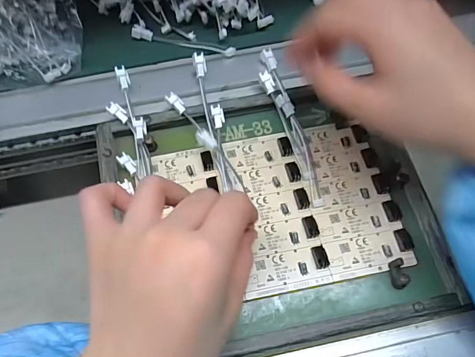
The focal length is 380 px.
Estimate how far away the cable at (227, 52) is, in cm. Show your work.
Opposite edges: (131, 30), (234, 55)
Actual size ≈ 9.8 cm
Size in the image = √((234 - 131)² + (55 - 30)²) = 106 px
Depth = focal length · actual size / size in the image = 380 · 9.8 / 106 = 35.1 cm
